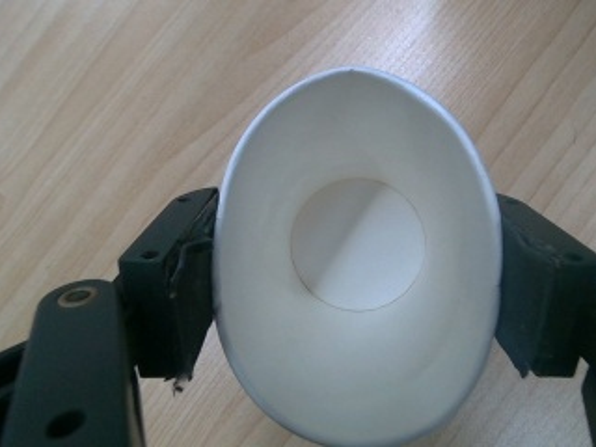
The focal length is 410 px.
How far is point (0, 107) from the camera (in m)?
0.204
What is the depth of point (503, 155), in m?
0.161
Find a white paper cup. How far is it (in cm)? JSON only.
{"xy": [352, 259], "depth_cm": 13.9}
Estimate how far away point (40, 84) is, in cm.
20.1
